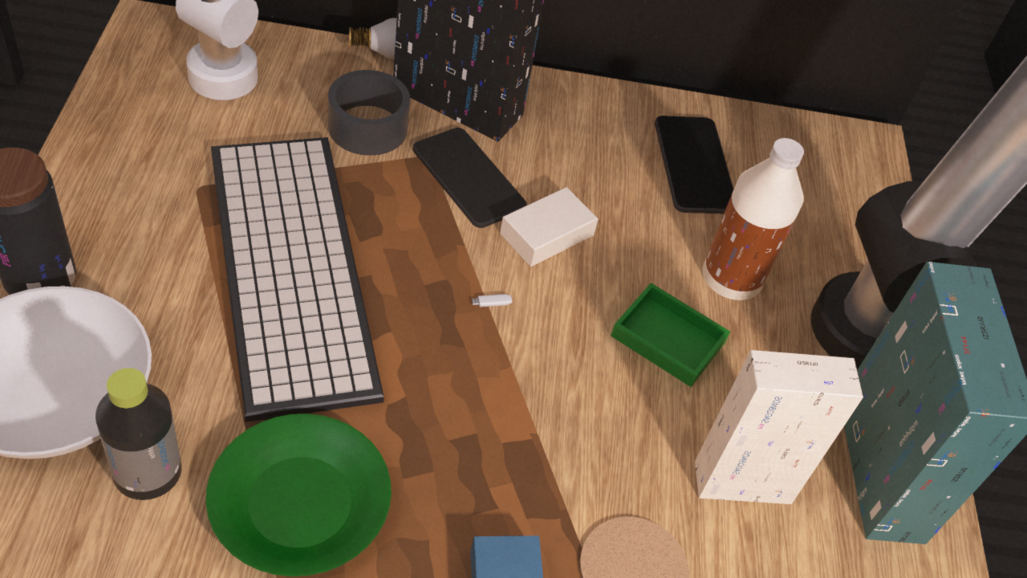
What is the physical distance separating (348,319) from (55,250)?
0.927 ft

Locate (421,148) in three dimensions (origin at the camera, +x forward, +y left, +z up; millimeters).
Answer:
(1288, 106, 162)

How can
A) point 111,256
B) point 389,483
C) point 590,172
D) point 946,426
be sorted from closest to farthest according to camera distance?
1. point 946,426
2. point 389,483
3. point 111,256
4. point 590,172

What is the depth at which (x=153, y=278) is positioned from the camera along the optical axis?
1.132m

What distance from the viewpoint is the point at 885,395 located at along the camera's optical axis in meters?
1.037

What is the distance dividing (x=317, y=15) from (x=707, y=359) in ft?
2.250

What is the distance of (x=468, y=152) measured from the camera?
1294 millimetres

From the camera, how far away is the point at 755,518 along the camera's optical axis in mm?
1048

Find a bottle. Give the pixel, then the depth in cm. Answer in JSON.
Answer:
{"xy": [138, 436], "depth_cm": 90.5}

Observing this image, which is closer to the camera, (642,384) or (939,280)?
(939,280)

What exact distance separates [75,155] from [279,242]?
0.264 m

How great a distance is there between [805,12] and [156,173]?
0.789 meters

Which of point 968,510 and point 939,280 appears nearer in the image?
point 939,280

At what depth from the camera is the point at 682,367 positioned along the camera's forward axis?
1.123 metres

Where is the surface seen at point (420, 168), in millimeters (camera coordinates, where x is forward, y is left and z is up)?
(1279, 107, 138)

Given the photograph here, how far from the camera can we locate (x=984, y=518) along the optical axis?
79.81 inches

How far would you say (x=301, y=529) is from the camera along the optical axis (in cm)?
97.6

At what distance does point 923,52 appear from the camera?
139.2cm

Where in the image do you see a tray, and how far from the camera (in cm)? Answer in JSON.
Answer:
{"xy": [670, 334], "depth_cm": 117.0}
